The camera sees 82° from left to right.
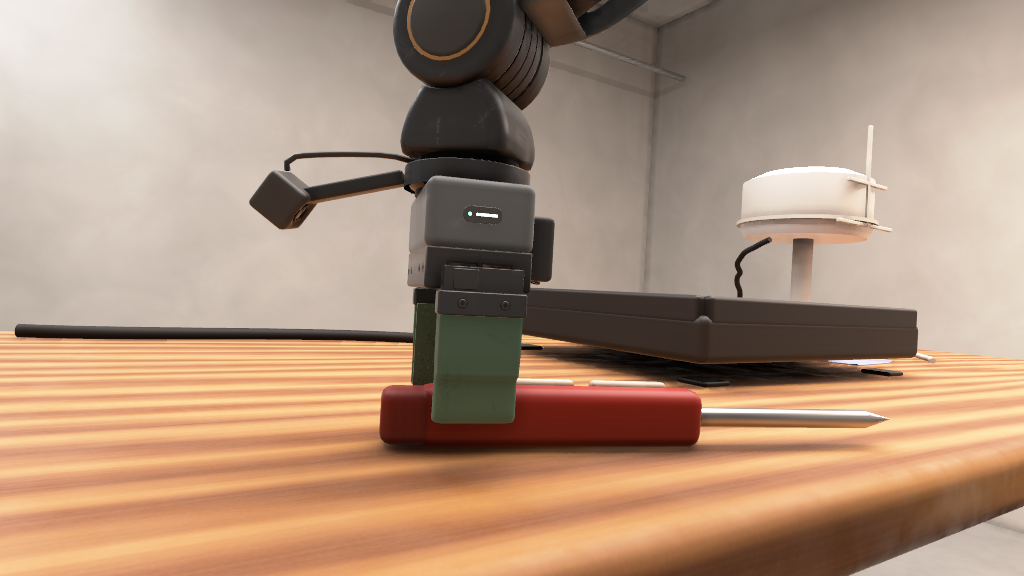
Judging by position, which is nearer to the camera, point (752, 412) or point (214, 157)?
point (752, 412)

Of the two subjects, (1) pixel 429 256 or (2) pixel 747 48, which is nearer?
(1) pixel 429 256

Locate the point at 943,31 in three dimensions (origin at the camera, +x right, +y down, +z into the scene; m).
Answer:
(1.906, -1.133, 2.622)

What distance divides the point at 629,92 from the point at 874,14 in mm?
1457

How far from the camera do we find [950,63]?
259.3cm

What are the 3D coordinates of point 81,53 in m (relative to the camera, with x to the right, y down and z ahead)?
(-1.717, -0.935, 2.366)

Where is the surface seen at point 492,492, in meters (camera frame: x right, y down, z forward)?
(-0.008, 0.089, 0.258)

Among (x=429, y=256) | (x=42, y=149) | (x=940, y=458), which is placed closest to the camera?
(x=429, y=256)

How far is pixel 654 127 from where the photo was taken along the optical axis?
4.065 metres

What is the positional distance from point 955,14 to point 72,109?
371.6cm

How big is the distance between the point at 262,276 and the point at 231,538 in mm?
2769

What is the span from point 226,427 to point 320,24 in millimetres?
2960

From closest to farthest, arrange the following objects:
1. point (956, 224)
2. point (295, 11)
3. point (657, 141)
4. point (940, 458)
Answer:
point (940, 458), point (956, 224), point (295, 11), point (657, 141)

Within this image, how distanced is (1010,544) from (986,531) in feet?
0.393

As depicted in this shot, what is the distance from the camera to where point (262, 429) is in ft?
1.126

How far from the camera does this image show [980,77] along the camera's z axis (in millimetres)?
2497

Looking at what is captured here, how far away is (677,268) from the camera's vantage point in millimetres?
3830

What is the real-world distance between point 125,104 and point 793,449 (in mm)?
2864

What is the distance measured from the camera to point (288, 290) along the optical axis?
281.6 cm

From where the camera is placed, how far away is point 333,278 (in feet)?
9.611

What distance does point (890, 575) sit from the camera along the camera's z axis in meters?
1.873

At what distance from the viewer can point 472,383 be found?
0.274 m

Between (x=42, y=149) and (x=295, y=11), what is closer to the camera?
(x=42, y=149)
